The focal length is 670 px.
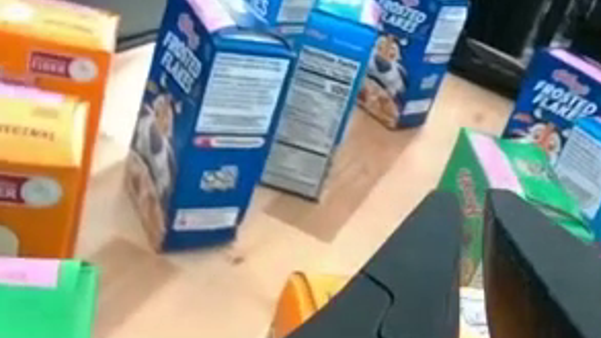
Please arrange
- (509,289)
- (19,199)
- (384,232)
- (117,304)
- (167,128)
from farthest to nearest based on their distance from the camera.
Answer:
1. (384,232)
2. (167,128)
3. (117,304)
4. (19,199)
5. (509,289)

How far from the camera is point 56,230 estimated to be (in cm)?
21.0

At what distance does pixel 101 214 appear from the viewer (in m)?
0.35

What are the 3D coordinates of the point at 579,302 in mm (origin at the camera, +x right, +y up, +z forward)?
(29, -14, 66)

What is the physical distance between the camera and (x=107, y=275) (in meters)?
0.32

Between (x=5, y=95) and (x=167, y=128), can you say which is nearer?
(x=5, y=95)

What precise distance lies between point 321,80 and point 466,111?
233 millimetres

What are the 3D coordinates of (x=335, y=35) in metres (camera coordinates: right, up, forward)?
(0.021, 0.079, 0.388)

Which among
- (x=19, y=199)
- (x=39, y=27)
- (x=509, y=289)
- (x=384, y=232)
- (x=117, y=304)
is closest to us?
(x=509, y=289)

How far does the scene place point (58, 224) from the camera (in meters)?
0.21

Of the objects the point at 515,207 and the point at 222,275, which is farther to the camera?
the point at 222,275

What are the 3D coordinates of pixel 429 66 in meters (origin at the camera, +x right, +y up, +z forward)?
(0.108, 0.086, 0.538)

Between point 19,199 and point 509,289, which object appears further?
point 19,199

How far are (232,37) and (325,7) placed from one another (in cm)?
11.1

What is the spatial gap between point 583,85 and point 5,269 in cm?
40.3

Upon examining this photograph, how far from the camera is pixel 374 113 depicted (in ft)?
1.76

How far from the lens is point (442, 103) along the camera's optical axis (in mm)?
591

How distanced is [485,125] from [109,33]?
38.0cm

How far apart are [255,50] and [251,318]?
123 millimetres

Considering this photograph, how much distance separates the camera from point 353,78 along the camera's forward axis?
0.40 m

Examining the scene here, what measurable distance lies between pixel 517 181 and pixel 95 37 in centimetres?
17.8

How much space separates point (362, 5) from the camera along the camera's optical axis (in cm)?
42.1

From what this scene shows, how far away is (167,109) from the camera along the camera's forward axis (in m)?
0.34
